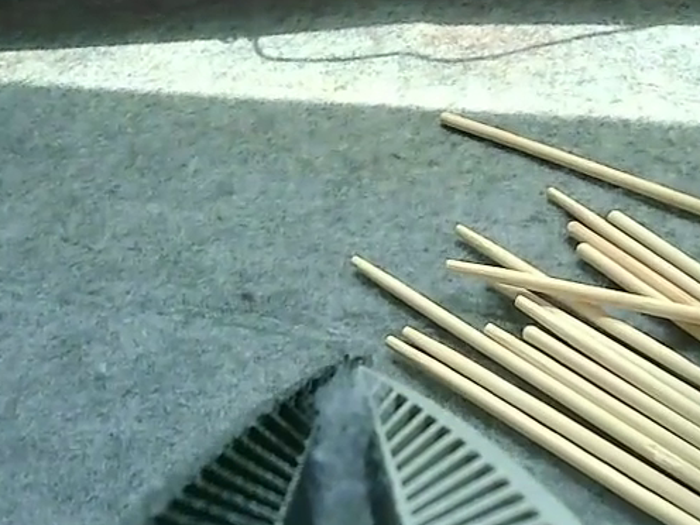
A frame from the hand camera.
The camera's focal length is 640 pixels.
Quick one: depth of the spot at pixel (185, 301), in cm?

26.1

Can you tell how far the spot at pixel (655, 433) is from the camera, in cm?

18.8

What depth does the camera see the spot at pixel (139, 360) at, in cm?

24.7

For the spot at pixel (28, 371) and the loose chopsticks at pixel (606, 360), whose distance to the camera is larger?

spot at pixel (28, 371)

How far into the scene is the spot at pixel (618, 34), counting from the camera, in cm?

31.8

